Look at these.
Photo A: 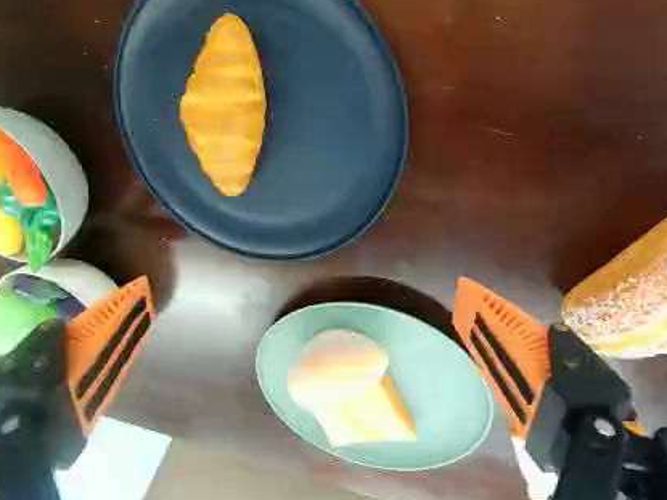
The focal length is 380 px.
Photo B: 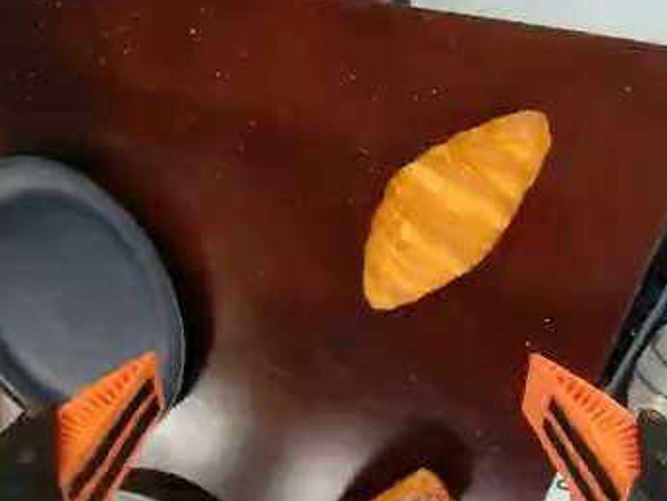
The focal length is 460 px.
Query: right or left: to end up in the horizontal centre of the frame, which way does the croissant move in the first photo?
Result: Right.
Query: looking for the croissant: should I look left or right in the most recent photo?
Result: Right.
